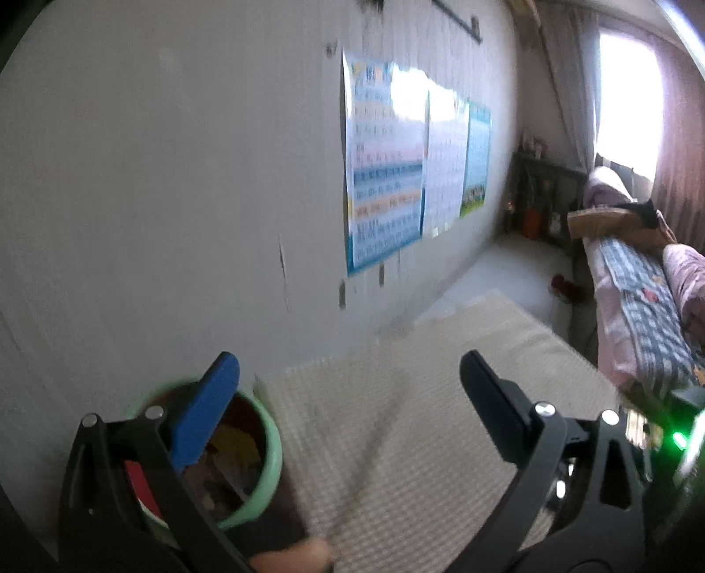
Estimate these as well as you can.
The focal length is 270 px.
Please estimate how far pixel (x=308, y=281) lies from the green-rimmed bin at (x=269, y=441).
~43.3 centimeters
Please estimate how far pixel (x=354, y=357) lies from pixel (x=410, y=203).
~61.1 centimeters
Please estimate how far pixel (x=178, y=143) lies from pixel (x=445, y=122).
~91.5 centimeters
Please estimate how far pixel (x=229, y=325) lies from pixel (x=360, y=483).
~41.0 centimeters
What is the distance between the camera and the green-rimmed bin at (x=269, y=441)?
That's 26.3 centimeters.
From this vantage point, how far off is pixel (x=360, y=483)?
25.0 centimeters from the camera.
